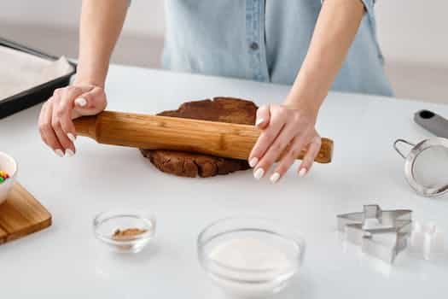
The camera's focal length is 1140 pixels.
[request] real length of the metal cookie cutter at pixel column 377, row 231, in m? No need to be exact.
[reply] 0.1 meters
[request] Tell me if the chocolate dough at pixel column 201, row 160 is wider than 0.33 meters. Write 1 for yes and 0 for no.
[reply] 0
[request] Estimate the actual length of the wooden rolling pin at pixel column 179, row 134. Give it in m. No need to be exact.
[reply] 0.4 meters
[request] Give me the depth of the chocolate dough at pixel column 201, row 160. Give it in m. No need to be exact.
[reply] 1.7 meters
